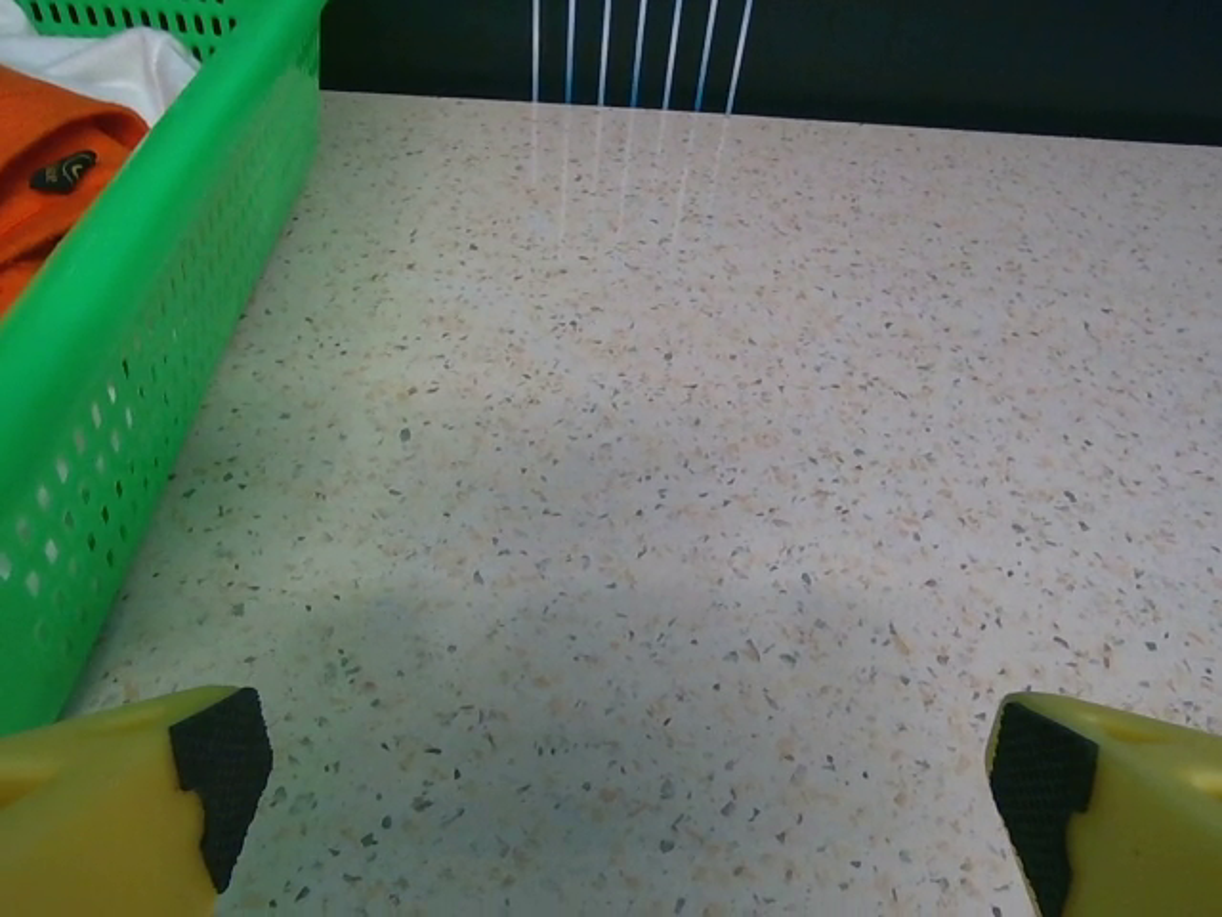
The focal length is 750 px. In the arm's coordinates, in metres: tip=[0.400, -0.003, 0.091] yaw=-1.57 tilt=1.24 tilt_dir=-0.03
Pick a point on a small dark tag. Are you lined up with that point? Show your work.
Small dark tag: at (62, 172)
Where the gripper would land if lowered straight down: (582, 895)
Offset right in the image: about -0.151 m
Offset up in the image: about 0.150 m
Image right, in the arm's axes = (cos(yaw), sin(yaw)) = (cos(-1.57), sin(-1.57)) = (0.001, -1.000)
Image up, in the arm's axes = (-sin(yaw), cos(yaw)) = (1.000, 0.001)
Move = offset right * image right + offset up * image up = -0.151 * (0.001, -1.000) + 0.150 * (1.000, 0.001) = (0.150, 0.151) m
Goal = tip + move = (0.400, -0.003) + (0.150, 0.151) = (0.550, 0.148) m
Distance to move = sqrt(0.150^2 + 0.151^2) = 0.213 m
Lined up (within 0.02 m)? 0.213 >= 0.02, so no
